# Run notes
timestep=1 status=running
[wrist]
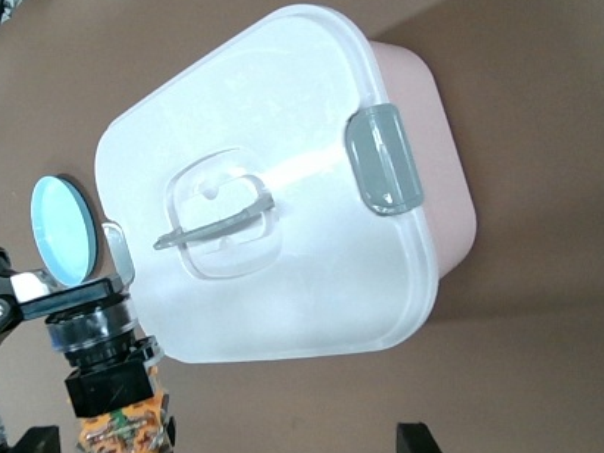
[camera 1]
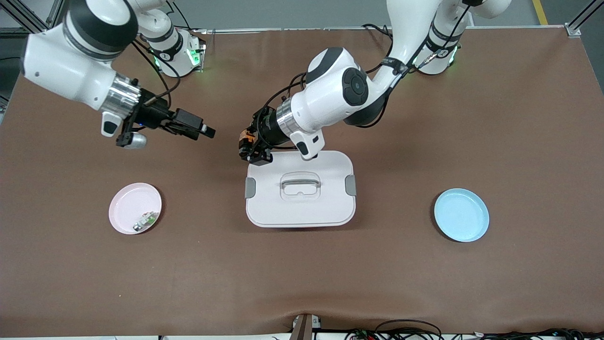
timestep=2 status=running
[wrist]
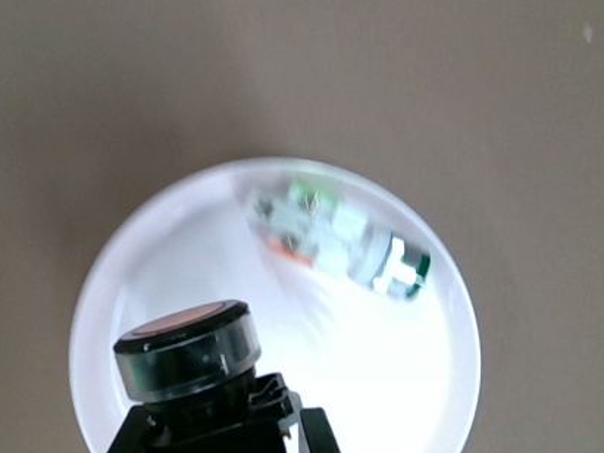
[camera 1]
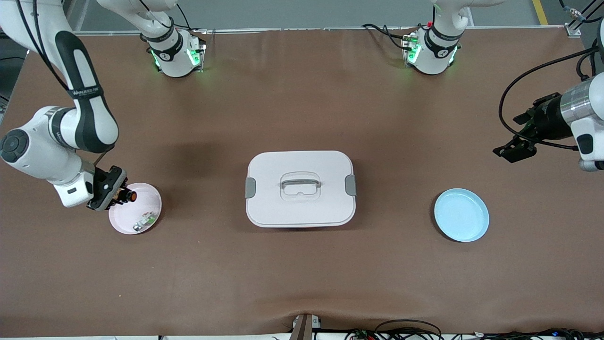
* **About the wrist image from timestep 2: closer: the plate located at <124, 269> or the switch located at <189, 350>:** The switch.
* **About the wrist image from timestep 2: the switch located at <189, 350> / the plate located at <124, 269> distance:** 13.2 cm.
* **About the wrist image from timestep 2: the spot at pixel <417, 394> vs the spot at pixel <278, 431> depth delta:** 13.5 cm.
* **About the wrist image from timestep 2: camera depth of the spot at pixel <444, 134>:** 27.6 cm.
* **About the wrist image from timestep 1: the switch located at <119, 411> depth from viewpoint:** 22.3 cm.
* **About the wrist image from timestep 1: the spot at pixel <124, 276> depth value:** 54.7 cm.
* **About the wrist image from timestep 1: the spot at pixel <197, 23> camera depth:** 63.3 cm.
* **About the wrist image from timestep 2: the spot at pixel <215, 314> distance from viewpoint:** 14.3 cm.
